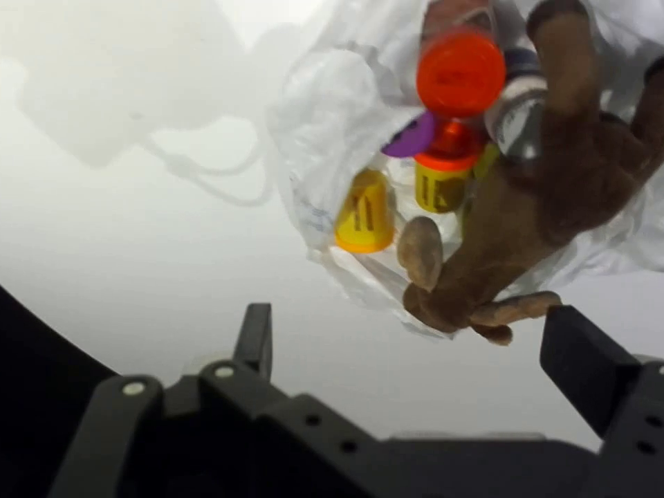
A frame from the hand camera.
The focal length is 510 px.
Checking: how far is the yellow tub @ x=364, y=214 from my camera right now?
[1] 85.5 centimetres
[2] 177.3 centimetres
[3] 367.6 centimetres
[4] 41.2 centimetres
4
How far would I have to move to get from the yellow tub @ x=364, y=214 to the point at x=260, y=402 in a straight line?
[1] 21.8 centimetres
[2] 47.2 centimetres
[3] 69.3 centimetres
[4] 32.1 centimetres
4
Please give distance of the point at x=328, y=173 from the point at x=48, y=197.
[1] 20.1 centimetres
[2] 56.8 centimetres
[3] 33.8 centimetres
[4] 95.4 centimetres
3
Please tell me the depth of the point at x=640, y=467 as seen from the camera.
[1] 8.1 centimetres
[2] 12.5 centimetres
1
